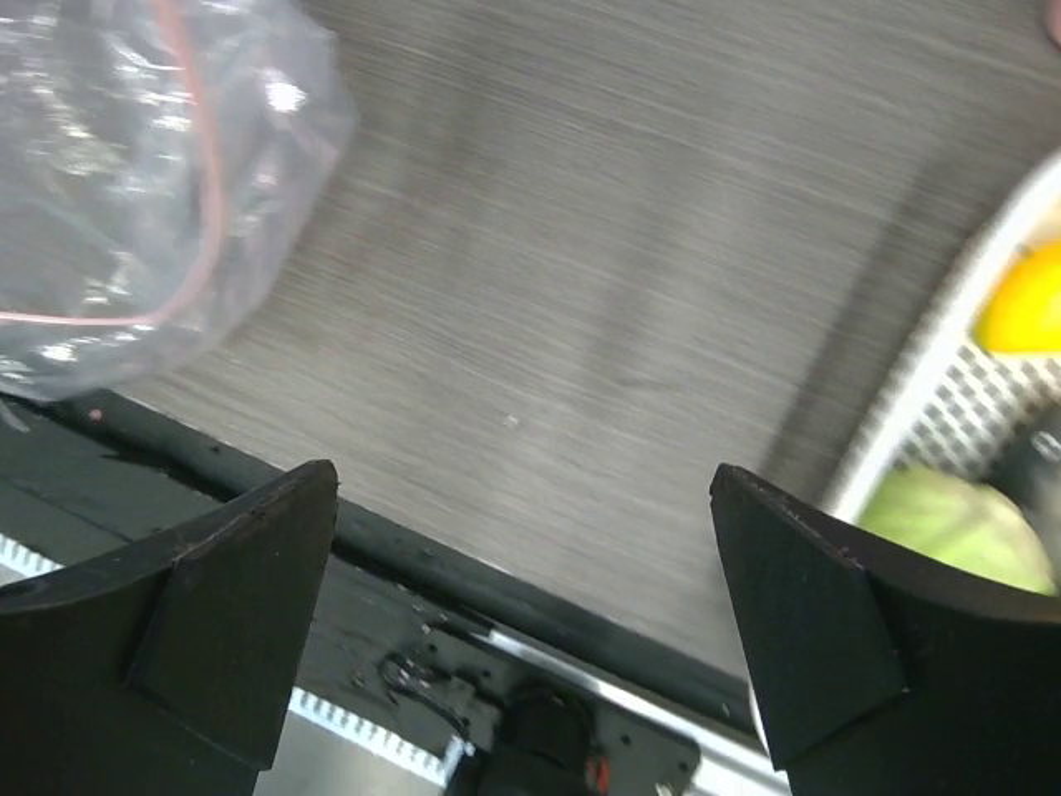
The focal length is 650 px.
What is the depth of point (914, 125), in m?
0.345
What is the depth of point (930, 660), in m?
0.067
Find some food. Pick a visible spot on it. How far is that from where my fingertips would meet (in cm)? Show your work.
Where the fingertips would meet: pixel (520, 475), depth ≈ 14.9 cm
Food: pixel (1018, 322), depth ≈ 31.5 cm
Ahead = object depth - fingertip depth = 31.5 - 14.9 = 16.6 cm
Right of the fingertips ≈ 24.1 cm
Down from the fingertips ≈ -5.5 cm
Distance = sqrt(ahead^2 + right^2 + down^2) = sqrt(16.6^2 + 24.1^2 + (-5.5)^2) = 29.8 cm
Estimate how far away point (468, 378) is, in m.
0.408
